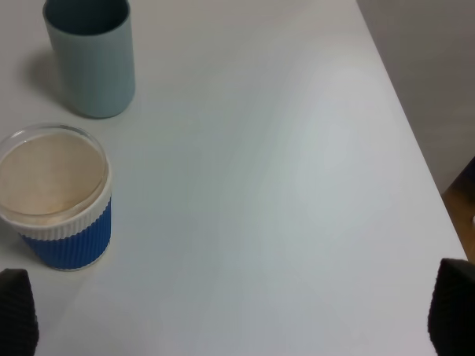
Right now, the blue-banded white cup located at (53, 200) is 248 mm from the gripper tips.
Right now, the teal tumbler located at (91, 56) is 313 mm from the gripper tips.
